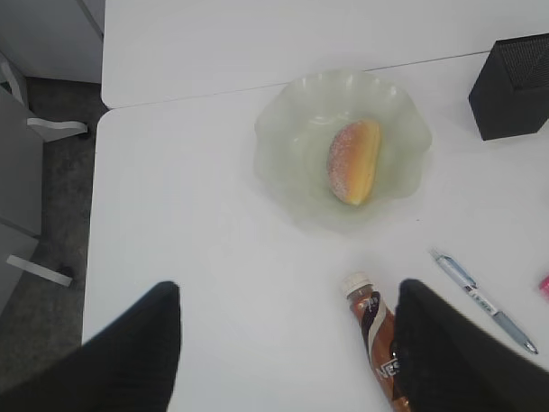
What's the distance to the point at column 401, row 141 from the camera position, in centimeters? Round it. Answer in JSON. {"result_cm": 57}
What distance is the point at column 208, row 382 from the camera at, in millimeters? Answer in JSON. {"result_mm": 509}
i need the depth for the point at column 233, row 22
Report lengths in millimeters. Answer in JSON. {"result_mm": 715}
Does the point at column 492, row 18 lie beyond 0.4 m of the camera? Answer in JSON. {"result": true}
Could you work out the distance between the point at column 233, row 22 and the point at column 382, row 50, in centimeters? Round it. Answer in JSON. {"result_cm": 24}
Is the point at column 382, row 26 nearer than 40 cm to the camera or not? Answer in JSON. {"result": false}
